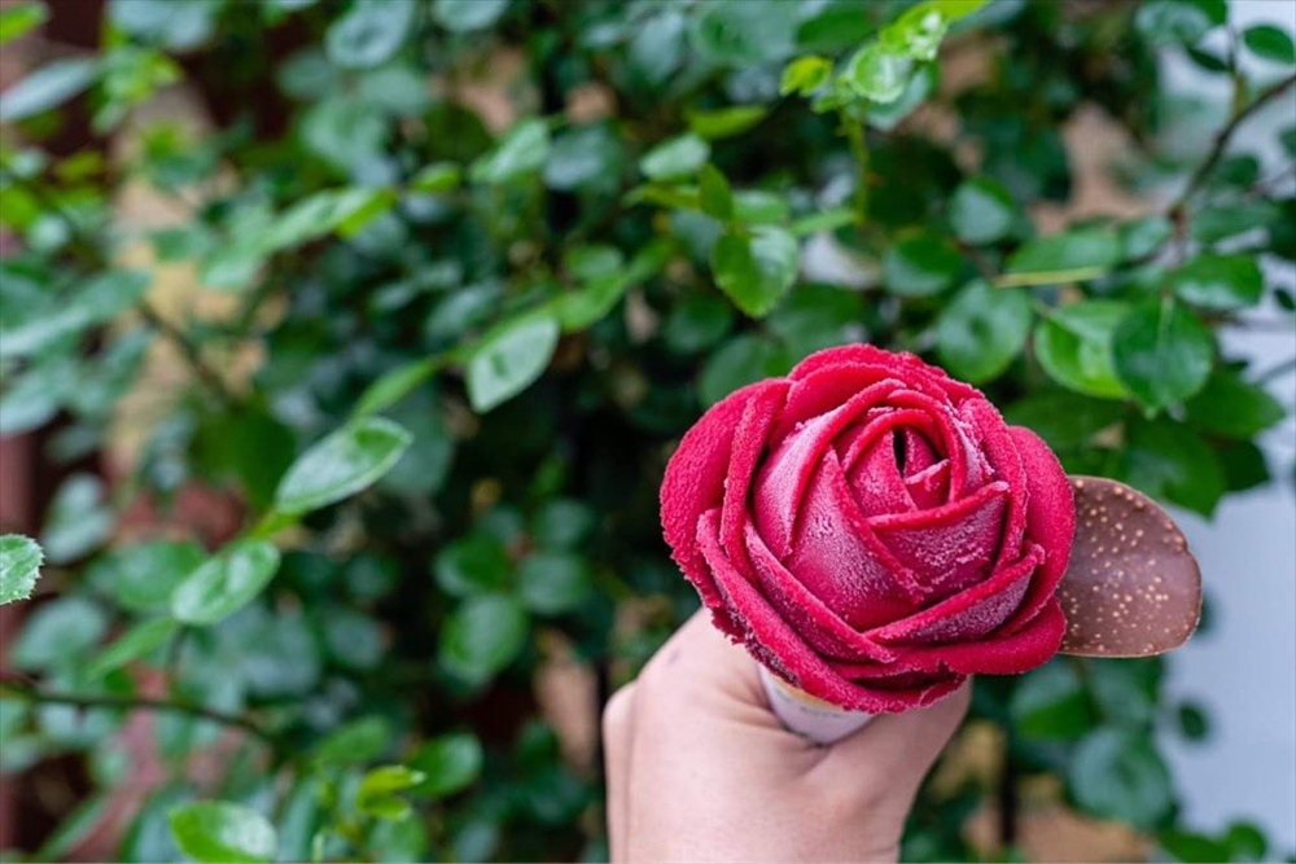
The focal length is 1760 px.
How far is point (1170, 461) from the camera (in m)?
0.399
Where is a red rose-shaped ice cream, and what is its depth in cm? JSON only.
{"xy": [871, 529], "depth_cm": 28.5}
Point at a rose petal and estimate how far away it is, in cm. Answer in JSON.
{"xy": [703, 487], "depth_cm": 30.6}
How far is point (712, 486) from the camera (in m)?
0.307
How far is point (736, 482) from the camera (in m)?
0.298
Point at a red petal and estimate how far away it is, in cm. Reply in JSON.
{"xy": [786, 640], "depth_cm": 28.8}
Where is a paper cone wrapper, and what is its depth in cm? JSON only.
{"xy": [810, 711], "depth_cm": 34.5}
